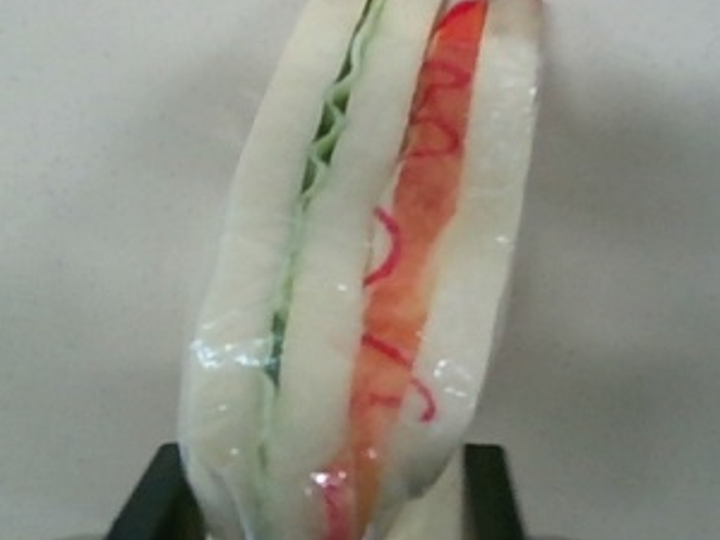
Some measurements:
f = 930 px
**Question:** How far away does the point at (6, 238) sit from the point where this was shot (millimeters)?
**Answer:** 221

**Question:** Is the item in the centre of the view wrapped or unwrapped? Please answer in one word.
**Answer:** Wrapped

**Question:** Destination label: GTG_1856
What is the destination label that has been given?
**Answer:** GTG_1856

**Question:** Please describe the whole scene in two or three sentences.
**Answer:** A sandwich in clear, shiny wrapping occupies the centre of the view, with layers of white bread, a green filling and an orange-red filling with thin pinkish-red strands. The background is a plain, pale grey surface. Two dark gripper fingers are visible at the bottom edge, one on either side of the sandwich.

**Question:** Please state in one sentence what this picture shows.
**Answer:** The picture shows a sandwich with white bread and green and orange-red fillings, wrapped in clear plastic, above a pale surface.

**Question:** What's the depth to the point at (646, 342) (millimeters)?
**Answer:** 213

